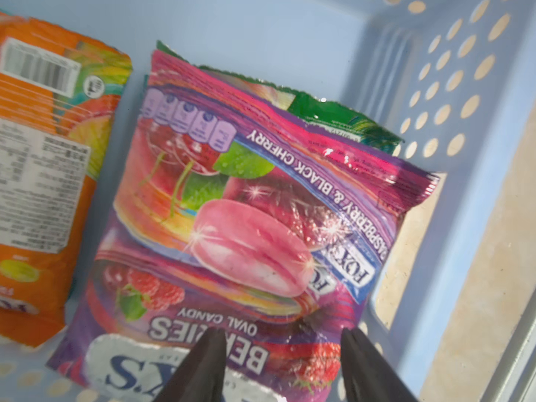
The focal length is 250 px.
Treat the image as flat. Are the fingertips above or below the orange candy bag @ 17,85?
Below

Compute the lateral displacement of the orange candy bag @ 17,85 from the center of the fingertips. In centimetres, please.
left 13.4

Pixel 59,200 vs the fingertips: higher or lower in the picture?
Higher

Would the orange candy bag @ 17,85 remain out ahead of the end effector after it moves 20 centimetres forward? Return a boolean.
False

